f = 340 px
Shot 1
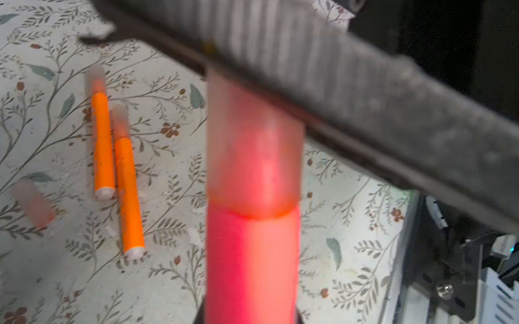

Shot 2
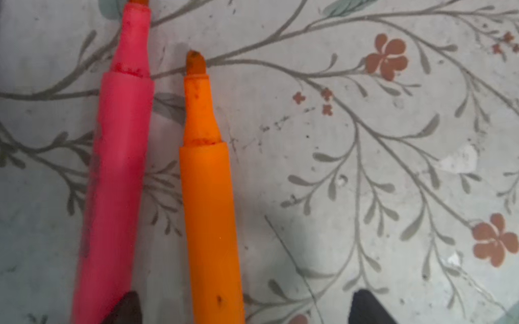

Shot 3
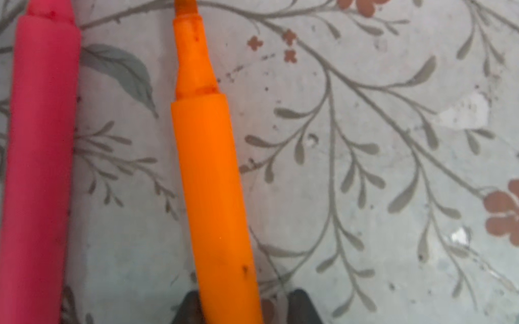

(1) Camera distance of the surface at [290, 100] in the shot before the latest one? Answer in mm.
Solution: Looks like 114 millimetres.
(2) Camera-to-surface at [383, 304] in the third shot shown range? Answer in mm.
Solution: Close to 106 millimetres.
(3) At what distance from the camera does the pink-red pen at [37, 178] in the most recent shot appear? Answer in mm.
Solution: Its depth is about 85 millimetres.
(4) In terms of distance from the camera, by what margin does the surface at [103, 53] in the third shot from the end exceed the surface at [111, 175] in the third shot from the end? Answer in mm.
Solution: Close to 67 millimetres.
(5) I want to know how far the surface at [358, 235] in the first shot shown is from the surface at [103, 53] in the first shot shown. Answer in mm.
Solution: ~319 millimetres
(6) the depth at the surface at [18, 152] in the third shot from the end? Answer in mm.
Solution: The depth is 283 millimetres.
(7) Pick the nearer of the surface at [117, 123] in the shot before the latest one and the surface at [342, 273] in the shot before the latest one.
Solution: The surface at [117, 123] in the shot before the latest one is nearer.
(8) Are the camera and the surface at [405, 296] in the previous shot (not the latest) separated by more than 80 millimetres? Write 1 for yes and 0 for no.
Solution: 1
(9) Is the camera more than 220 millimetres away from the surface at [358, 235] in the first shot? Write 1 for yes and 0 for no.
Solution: 1
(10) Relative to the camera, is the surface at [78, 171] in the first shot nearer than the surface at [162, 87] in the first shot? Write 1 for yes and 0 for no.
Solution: 1
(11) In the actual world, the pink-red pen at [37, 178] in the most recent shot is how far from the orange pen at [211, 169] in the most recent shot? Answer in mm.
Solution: Looks like 44 millimetres.
